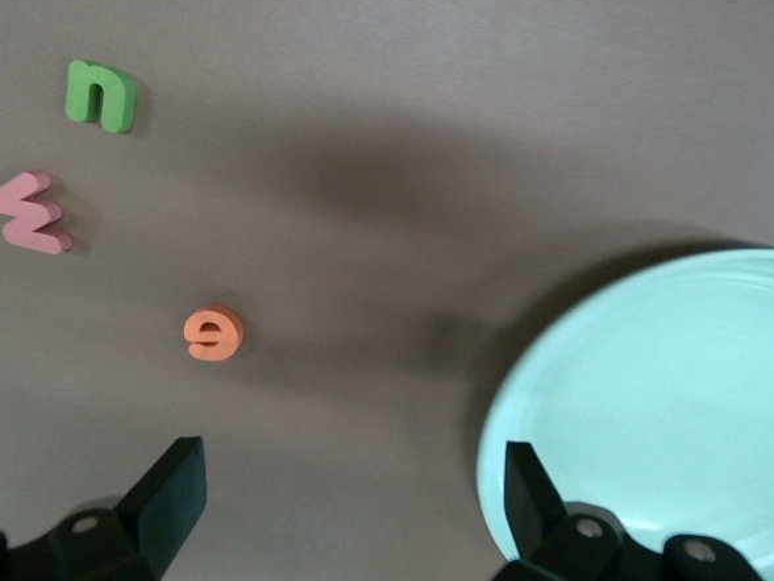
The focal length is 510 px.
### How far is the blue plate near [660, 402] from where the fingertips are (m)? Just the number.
0.150

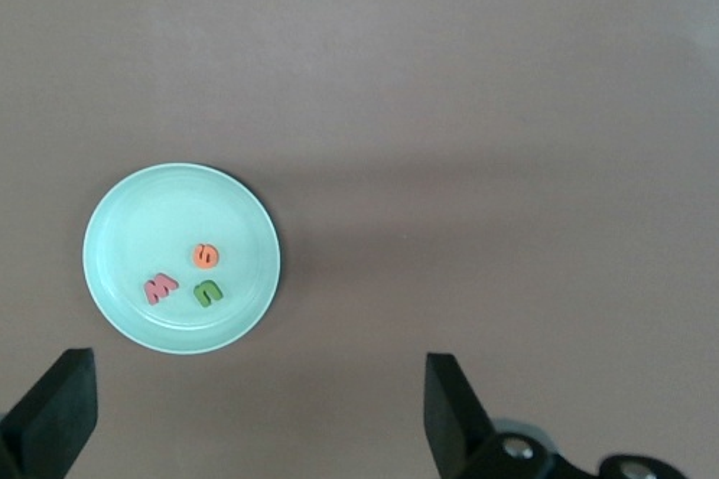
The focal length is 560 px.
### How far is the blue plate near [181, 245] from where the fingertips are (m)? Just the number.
0.433

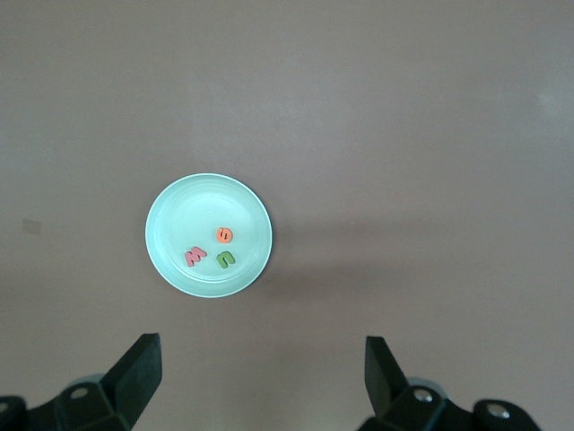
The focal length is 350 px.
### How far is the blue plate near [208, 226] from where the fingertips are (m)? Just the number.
0.418

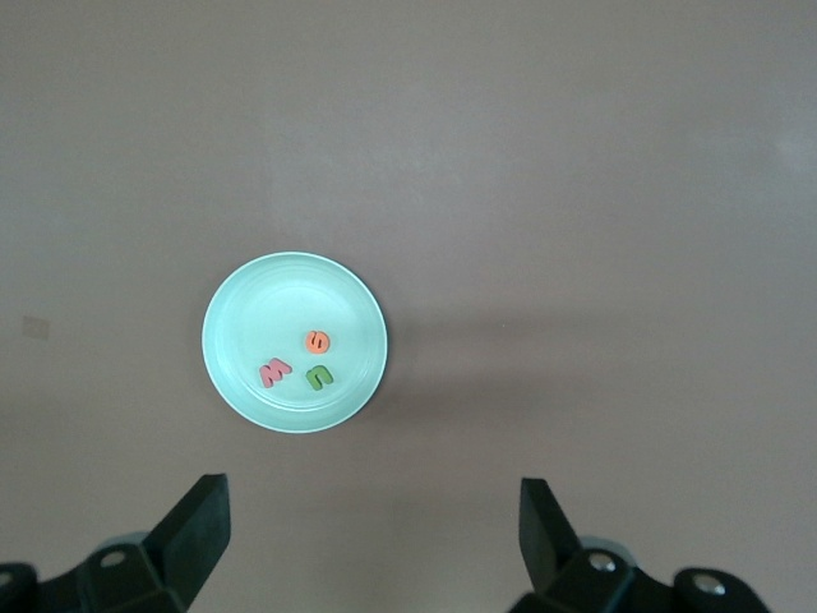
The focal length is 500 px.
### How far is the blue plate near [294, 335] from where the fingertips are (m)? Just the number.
0.404

